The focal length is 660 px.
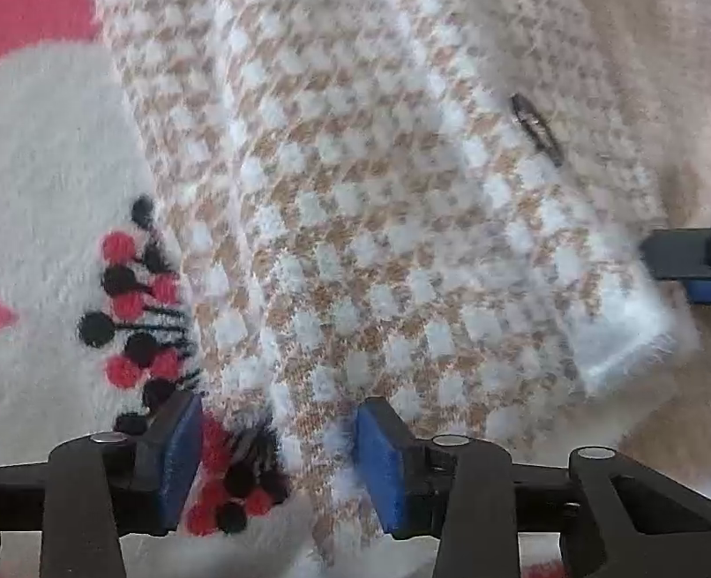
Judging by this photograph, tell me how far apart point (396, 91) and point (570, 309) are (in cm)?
8.4

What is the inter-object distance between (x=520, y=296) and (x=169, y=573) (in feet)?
0.41

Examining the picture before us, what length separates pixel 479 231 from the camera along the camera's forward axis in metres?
0.20

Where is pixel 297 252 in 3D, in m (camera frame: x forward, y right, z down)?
(0.160, -0.014, -0.009)

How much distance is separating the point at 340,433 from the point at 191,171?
0.09 m

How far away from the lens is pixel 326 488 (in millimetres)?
147

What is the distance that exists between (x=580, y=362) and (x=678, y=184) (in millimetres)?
130

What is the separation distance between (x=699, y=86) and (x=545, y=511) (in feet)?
0.94

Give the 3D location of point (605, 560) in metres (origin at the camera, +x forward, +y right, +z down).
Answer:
(0.072, 0.031, 0.033)

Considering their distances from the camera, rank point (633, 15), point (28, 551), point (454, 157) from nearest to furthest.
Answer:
point (28, 551)
point (454, 157)
point (633, 15)

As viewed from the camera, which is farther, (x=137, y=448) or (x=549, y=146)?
(x=549, y=146)

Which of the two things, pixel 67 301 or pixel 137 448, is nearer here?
pixel 137 448

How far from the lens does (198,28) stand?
19.7 centimetres

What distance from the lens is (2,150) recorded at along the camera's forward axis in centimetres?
17.4

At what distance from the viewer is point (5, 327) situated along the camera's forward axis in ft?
0.53

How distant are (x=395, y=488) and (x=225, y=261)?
8.6cm

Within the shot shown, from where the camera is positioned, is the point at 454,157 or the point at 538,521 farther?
the point at 454,157

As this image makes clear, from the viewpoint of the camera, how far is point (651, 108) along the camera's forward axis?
0.902 ft

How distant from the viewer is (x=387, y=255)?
0.565 ft

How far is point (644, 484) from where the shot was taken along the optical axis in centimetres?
8.9

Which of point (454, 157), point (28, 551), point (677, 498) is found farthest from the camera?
point (454, 157)

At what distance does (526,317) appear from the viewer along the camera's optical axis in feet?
0.62

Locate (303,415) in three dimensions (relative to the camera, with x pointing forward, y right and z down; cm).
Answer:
(14.8, -1.2, 2.8)
